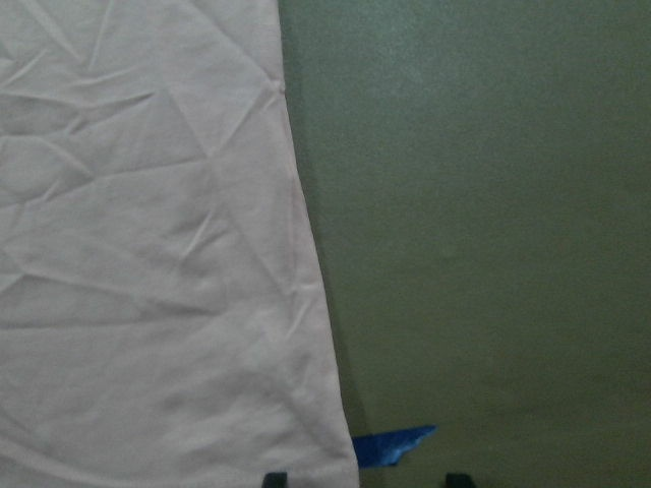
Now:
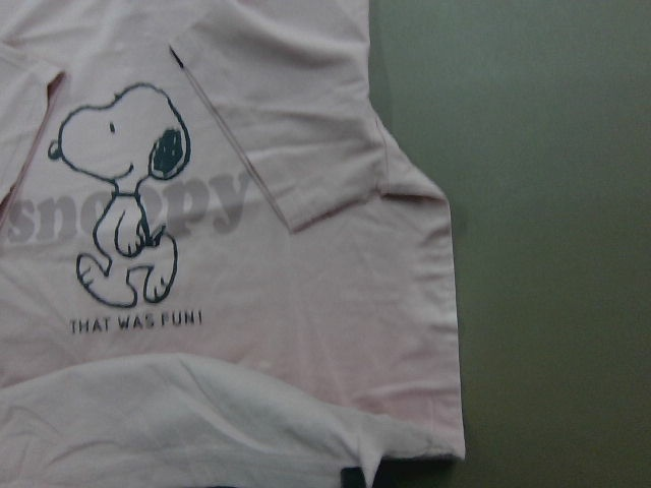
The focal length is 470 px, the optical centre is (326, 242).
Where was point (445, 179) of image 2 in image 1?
out of view
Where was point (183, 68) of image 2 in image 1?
out of view
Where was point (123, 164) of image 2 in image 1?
out of view
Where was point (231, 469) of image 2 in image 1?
out of view
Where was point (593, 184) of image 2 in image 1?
out of view
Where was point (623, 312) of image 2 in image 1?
out of view
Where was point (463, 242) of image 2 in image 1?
out of view
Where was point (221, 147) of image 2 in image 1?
out of view
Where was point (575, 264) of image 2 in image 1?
out of view
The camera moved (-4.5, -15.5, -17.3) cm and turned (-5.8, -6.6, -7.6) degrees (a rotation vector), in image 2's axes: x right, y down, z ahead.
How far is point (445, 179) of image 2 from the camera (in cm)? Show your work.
Match in image 1: out of view, so can't triangulate
Depth by eye ≈ 33.4 cm
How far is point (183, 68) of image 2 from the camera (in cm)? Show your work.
Match in image 1: out of view, so can't triangulate
Depth by eye ≈ 36.4 cm
